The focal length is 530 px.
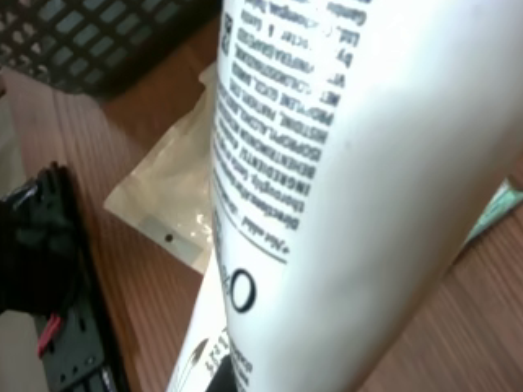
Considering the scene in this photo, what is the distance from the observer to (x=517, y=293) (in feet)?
1.196

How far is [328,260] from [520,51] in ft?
0.100

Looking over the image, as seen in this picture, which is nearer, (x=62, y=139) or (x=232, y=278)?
(x=232, y=278)

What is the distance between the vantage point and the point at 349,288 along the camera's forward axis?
0.063 m

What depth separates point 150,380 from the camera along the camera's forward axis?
47.8 cm

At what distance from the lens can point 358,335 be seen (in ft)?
0.214

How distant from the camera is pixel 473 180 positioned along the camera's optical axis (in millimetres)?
58

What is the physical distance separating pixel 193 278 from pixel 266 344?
1.427ft

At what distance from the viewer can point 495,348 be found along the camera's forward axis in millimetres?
359

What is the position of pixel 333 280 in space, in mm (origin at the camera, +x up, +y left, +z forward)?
(-10, -9, 63)

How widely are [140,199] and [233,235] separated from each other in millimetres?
470

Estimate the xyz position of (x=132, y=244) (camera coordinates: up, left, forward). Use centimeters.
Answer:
(-4.9, 13.0, 54.1)

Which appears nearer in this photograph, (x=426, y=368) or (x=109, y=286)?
(x=426, y=368)

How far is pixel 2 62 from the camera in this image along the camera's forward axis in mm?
530

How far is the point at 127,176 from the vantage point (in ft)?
1.767

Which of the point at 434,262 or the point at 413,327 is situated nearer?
the point at 434,262

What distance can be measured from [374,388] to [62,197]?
38.4 centimetres
